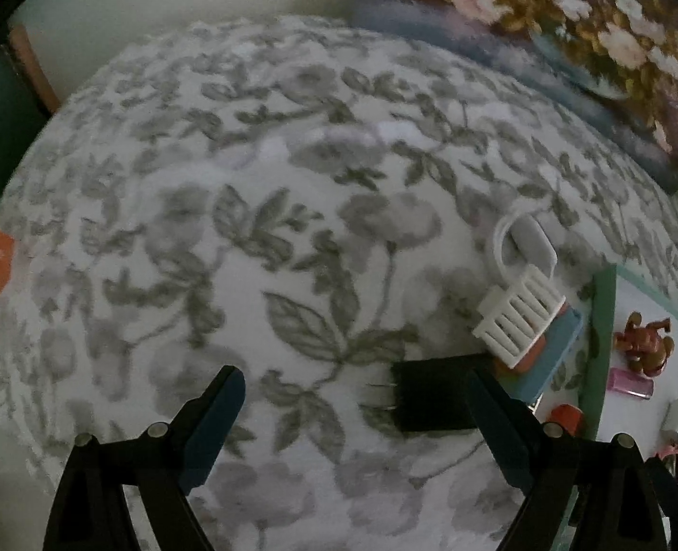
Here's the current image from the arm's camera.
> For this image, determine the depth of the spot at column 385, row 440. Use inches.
5.8 in.
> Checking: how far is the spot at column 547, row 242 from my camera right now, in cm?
15.7 cm.
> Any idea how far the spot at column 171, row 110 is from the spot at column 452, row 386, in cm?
34.8 cm.
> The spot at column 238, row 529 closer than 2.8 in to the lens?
No.
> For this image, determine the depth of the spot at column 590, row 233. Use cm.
19.4 cm.
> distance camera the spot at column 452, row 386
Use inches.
5.2 in.
